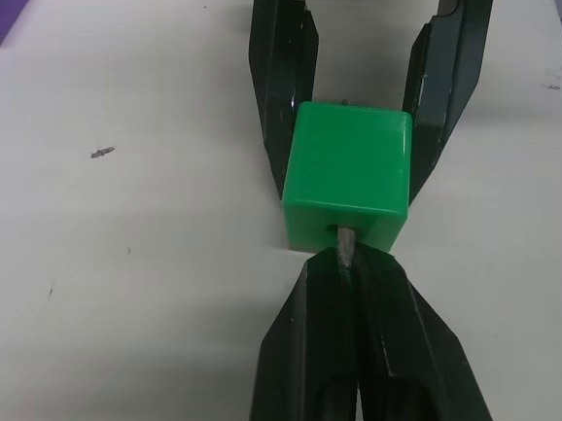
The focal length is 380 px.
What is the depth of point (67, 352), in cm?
9.6
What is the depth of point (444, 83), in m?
0.095
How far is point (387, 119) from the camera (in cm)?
9.2
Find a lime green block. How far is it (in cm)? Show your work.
Pixel: (348, 167)
Edge pixels: (287, 175), (408, 181)
Span in the image = sqrt((408 - 287)**2 + (181 - 175)**2) = 121 px
True span ~ 2.7 cm
Distance from the camera = focal length * true span / span in the image = 380 * 2.7 / 121 = 8.5 cm
